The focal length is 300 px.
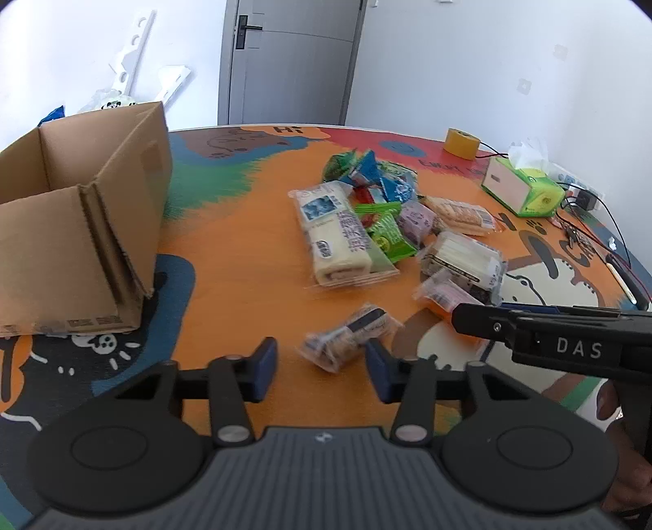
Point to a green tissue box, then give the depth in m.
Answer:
[522,190], 0.373 m

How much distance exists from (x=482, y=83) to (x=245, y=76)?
4.543 ft

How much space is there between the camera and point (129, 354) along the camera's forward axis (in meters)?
0.151

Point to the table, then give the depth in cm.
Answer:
(245,253), 23.7 cm

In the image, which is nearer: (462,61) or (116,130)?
(116,130)

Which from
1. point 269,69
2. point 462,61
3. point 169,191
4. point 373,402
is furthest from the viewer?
point 269,69

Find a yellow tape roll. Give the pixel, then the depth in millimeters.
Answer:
(461,143), 581 millimeters

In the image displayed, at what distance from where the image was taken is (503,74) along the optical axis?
76.5 cm

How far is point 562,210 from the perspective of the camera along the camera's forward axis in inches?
19.29

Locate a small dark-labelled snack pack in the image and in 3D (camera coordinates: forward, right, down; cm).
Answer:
[351, 336], at (16.1, 1.5, 3.4)

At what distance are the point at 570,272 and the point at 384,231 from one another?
0.953 ft

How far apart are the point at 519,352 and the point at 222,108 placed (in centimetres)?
201.2

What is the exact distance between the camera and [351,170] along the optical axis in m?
0.305

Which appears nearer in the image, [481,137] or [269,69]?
[481,137]

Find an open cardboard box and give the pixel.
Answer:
[78,228]

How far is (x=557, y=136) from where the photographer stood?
2.141ft

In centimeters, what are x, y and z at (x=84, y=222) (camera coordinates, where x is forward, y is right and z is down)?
(10.1, -10.4, -2.2)

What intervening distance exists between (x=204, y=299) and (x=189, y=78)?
186.7 centimetres

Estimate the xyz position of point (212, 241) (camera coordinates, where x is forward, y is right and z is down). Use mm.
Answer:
(243, -92, -27)

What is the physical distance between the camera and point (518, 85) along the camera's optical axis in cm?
72.6

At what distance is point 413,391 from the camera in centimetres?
7.9

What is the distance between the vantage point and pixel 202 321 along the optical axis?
0.181 metres
